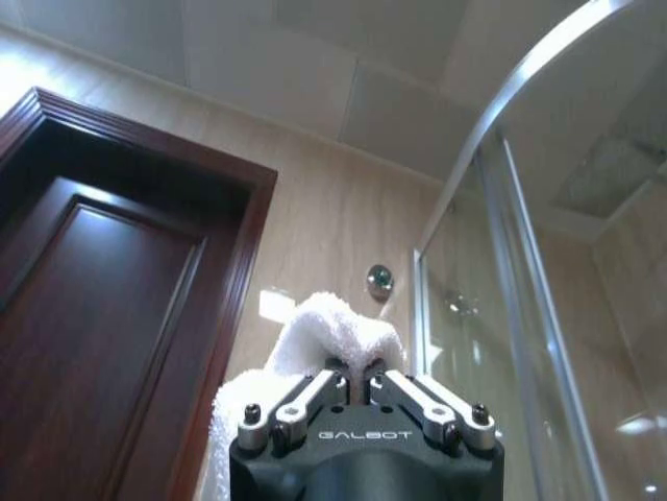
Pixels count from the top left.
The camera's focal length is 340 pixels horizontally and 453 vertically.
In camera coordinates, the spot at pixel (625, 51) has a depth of 1.01 meters.
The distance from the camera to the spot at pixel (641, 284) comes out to 1.21 meters.
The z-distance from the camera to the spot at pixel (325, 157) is 1.32 meters.
